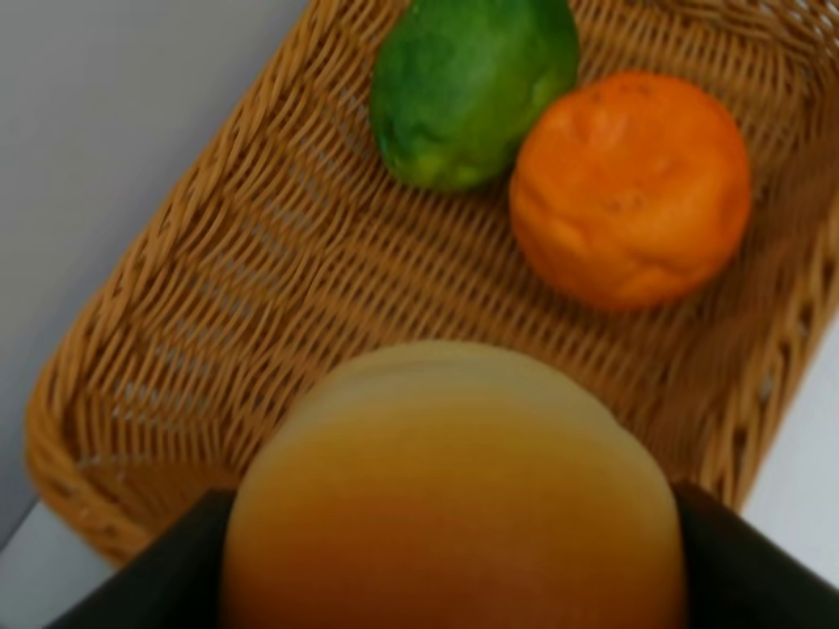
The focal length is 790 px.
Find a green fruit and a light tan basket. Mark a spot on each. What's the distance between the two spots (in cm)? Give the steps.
Green fruit: at (469, 71), depth: about 24.4 cm
Light tan basket: at (286, 261), depth: about 29.3 cm
Difference in the image plane: about 8.5 cm
Depth difference = 29.3 - 24.4 = 4.9 cm
Straight-line distance = sqrt(difference in the image plane^2 + depth difference^2) = sqrt(8.5^2 + 4.9^2) = 9.8 cm
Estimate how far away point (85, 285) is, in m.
0.285
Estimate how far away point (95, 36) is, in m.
0.249
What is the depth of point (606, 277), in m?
0.232
